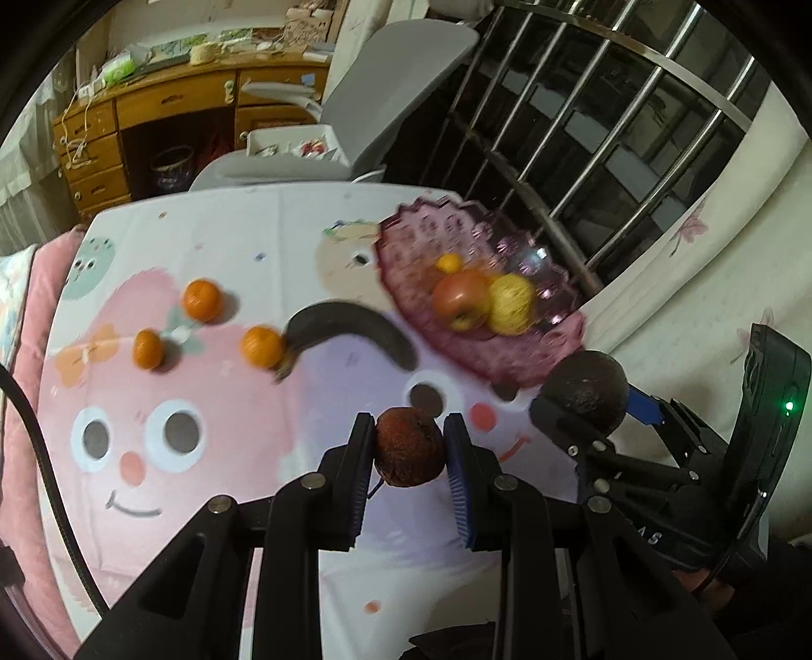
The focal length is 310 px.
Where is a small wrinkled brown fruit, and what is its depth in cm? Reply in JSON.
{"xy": [408, 447], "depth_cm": 10.5}
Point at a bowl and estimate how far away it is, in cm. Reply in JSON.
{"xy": [406, 253], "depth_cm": 35.7}
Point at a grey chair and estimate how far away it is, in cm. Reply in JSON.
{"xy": [385, 91], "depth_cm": 48.6}
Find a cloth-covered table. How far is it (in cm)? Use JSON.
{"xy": [213, 218], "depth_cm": 34.8}
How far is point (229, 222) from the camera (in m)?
0.35
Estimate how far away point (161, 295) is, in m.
0.28
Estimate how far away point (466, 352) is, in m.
0.35
